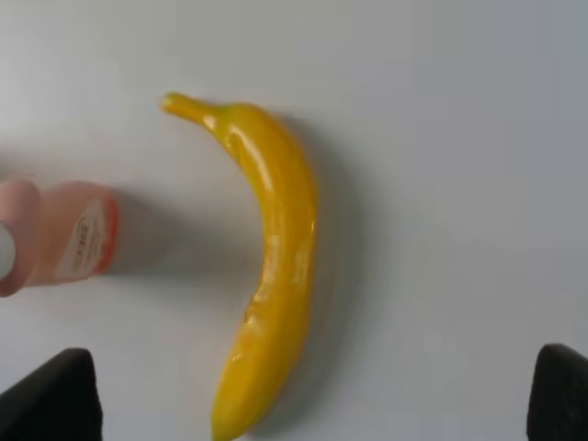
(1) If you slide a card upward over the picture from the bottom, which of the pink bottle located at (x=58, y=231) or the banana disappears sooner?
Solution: The pink bottle
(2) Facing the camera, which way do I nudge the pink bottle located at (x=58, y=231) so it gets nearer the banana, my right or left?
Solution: Left
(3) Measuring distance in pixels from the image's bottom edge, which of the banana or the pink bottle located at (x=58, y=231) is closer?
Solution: The pink bottle
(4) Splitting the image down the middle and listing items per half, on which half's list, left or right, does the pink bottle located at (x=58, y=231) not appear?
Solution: Right
